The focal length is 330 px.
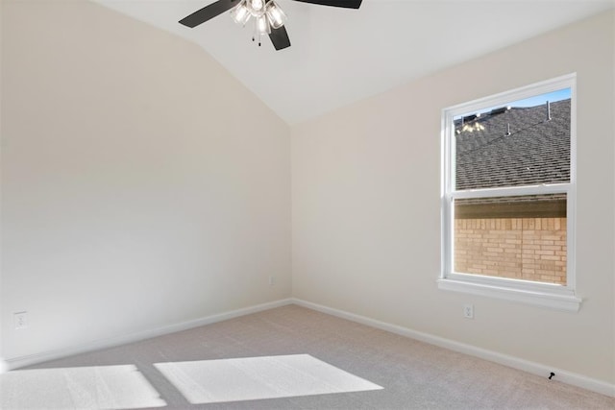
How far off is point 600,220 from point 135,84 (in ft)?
12.6

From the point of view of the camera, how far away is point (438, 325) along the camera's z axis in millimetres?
2883

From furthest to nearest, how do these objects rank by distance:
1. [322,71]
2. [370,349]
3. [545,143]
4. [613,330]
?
[322,71]
[370,349]
[545,143]
[613,330]

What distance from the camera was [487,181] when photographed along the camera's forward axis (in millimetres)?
2703

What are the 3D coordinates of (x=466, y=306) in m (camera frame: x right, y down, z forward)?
(1.29, 0.83, 2.70)

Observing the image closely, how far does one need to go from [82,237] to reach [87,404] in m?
1.36

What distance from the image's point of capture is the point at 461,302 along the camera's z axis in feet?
8.95

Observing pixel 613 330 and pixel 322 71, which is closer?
pixel 613 330

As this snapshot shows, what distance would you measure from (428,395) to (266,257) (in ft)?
8.11

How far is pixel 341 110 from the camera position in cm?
373

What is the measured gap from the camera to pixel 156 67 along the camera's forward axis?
129 inches

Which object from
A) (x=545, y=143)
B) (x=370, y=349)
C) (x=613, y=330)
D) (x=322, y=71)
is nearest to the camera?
(x=613, y=330)

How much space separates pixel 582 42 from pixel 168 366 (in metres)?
3.67

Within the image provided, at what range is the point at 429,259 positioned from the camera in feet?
9.67

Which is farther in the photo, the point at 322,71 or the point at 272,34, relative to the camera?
the point at 322,71

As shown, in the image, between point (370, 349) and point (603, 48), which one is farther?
point (370, 349)

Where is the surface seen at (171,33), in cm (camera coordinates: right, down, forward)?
(-139, -176, 339)

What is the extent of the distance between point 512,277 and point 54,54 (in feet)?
13.3

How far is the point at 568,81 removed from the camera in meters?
2.26

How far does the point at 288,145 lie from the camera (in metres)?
4.42

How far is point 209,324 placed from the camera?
356 cm

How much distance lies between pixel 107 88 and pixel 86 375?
2.37 meters

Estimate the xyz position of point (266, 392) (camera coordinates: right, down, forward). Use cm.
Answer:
(-27, 123, 218)
